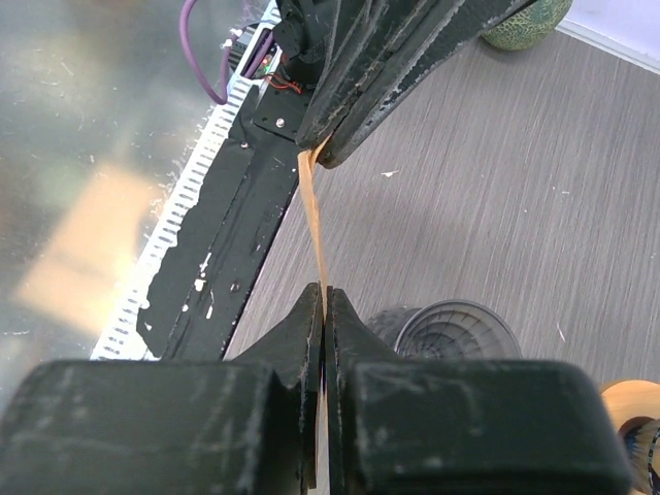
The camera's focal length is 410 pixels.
Going by depth from the camera, is point (352, 293) the nearer one relative to point (301, 32)?
Nope
Which is nearer to us in this shot, point (251, 321) or point (585, 220)?
point (251, 321)
Between point (26, 119) and point (363, 267), how far is it (mm)? Digits only.
434
Distance of point (26, 119) from the lens (mm)? Digits only.
469
how far between point (47, 276) and point (585, 220)
Answer in mm. Digits only.
661
Depth of point (47, 276) from the viewer (mm)? Digits only.
439
